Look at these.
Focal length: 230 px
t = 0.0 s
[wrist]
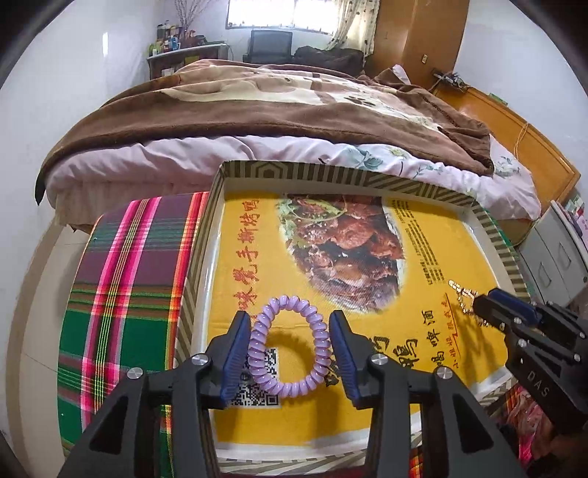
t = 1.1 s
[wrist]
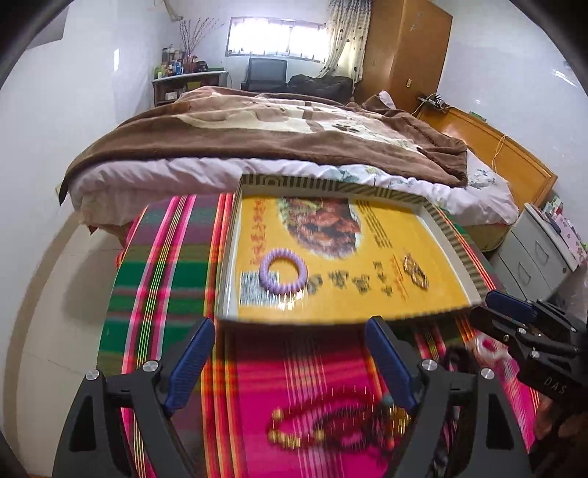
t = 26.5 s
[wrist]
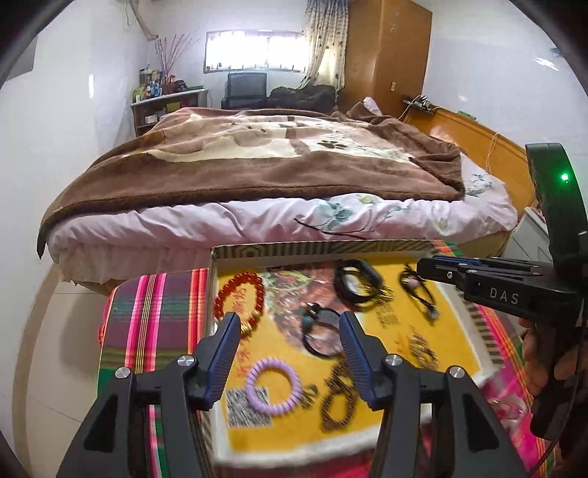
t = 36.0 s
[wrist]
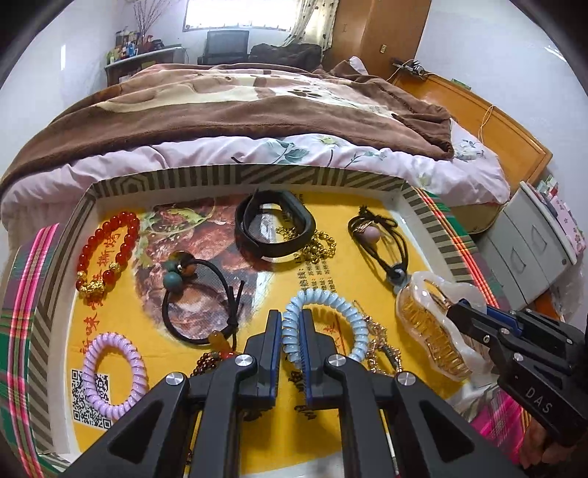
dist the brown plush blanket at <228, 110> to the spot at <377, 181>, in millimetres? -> approx. 449 mm
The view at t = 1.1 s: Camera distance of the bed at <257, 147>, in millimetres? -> approx. 550 mm
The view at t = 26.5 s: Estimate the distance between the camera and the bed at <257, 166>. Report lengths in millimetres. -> approx. 632 mm
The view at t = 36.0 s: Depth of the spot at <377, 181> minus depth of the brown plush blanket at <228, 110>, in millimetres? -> approx. -242 mm
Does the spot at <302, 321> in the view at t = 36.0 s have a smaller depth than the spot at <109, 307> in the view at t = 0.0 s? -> yes
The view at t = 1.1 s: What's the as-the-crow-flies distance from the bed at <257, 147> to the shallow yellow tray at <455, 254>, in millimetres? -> approx. 525 mm
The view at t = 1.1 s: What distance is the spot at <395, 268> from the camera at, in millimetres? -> approx. 261 mm
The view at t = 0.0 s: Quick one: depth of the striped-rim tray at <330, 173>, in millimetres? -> approx. 212 mm
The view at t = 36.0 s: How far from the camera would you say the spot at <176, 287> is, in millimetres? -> approx. 128 mm
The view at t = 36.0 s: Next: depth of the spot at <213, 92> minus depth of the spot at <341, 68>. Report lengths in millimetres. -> approx. -694 mm
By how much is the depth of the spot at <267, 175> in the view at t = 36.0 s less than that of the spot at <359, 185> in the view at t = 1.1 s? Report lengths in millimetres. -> 148 mm
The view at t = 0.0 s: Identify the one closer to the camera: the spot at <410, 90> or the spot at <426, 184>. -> the spot at <426, 184>
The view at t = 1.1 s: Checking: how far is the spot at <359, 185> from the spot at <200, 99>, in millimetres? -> approx. 876 mm
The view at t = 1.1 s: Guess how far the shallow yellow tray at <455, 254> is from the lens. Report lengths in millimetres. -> approx. 282 mm
